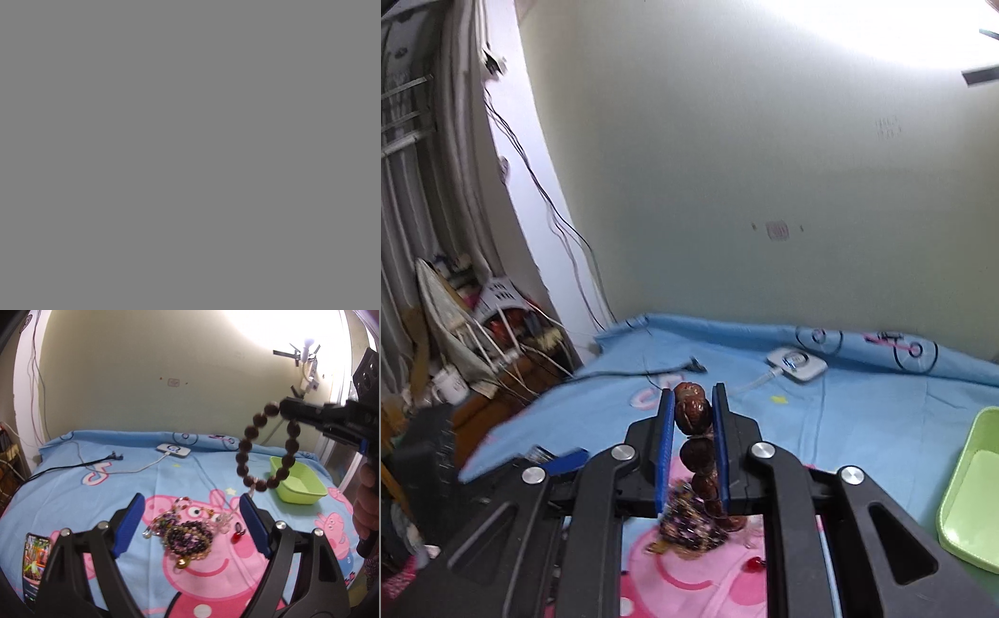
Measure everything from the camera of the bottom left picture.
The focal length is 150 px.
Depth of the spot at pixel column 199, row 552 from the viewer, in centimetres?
19.1cm
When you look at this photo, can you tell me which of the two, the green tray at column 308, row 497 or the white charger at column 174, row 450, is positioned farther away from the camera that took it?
the white charger
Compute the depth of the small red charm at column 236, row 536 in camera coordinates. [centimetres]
21.5cm
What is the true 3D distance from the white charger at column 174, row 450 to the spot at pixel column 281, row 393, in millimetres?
445mm
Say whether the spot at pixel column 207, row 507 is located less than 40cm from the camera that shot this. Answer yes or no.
yes
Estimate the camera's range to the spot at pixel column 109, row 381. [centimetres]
34.9cm
